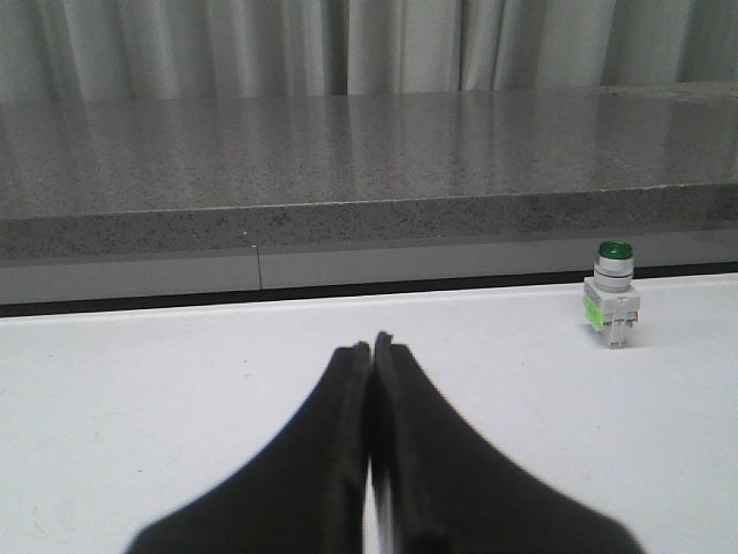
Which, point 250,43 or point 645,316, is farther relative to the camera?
point 250,43

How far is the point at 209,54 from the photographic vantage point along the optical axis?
1.11 meters

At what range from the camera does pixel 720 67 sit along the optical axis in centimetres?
118.2

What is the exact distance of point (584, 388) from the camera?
1.332 ft

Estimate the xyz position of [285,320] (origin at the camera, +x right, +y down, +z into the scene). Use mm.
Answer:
(-75, 61, 503)

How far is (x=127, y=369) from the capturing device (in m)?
0.44

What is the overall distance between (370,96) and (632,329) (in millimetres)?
754

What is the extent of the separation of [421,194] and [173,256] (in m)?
0.23

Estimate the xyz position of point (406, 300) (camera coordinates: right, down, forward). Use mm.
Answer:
(34, 46, 531)

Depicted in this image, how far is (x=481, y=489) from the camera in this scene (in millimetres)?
67

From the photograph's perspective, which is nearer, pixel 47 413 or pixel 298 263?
pixel 47 413

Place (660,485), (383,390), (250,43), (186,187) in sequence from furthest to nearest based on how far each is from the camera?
(250,43) > (186,187) > (660,485) > (383,390)

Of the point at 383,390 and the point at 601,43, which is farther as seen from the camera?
the point at 601,43

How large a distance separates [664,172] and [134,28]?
95.5cm

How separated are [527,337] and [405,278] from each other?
13.2 cm

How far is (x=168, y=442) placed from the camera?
36.7cm

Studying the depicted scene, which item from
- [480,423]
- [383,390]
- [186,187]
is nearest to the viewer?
[383,390]

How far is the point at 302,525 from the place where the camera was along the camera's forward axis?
6.0 centimetres

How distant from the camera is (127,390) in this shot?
416mm

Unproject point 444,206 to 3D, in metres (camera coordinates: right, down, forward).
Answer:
(0.067, -0.041, 0.507)

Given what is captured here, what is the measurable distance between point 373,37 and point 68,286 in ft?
2.52

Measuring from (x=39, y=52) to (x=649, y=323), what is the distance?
1.12 meters

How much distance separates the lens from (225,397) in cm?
40.6
